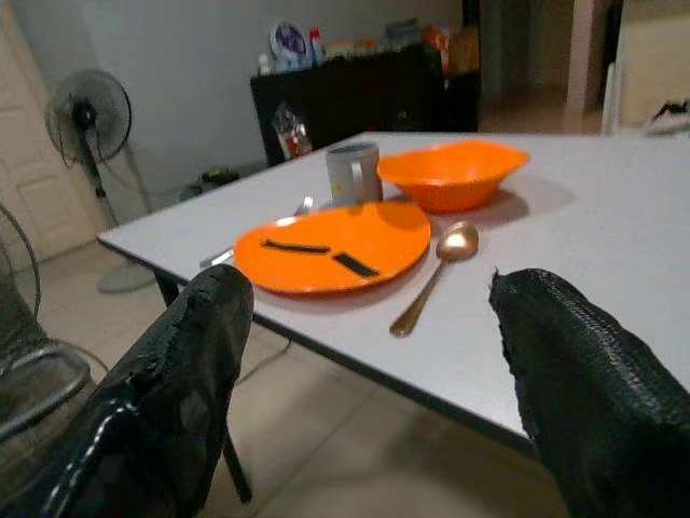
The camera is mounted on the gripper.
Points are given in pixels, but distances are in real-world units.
Euclidean distance the spot at (626, 403) to the spot at (429, 384): 240 mm
range to the spot at (417, 354): 323 mm
the spot at (646, 362) depth: 64 mm
range to the spot at (491, 205): 552 mm
